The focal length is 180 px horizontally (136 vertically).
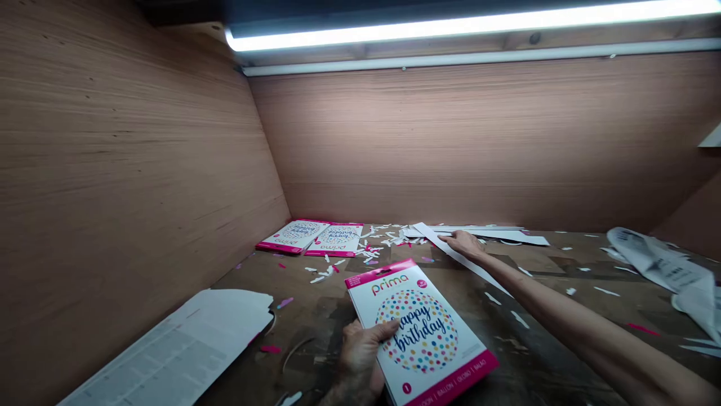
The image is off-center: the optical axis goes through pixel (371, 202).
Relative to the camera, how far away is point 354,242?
0.537m

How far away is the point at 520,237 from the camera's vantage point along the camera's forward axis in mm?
550

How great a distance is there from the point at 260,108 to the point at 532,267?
0.880 metres

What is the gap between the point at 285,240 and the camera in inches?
20.57

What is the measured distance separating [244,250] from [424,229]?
1.723 ft

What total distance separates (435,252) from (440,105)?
49.9 centimetres

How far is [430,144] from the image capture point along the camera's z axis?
0.483m

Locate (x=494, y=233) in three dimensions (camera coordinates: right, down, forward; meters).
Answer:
(0.393, 0.133, 0.567)

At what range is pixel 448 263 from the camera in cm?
45.1

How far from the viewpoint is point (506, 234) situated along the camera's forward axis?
0.564 metres

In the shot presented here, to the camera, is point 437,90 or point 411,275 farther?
point 437,90

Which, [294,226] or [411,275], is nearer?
[411,275]

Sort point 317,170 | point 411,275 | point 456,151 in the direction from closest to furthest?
1. point 411,275
2. point 456,151
3. point 317,170

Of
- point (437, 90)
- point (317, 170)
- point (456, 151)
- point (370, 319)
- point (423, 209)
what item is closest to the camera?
point (370, 319)

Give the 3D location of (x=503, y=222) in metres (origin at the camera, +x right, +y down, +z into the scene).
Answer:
(0.459, 0.094, 0.614)

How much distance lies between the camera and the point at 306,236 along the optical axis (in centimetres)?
54.6

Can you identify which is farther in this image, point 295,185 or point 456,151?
point 295,185

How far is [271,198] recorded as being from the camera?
0.555 meters

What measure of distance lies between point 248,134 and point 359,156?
11.42 inches

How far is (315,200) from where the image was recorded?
622mm

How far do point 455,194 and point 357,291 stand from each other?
45.3 cm

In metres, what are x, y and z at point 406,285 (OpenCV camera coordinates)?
(0.060, 0.193, 0.308)

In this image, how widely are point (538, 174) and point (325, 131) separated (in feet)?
2.035
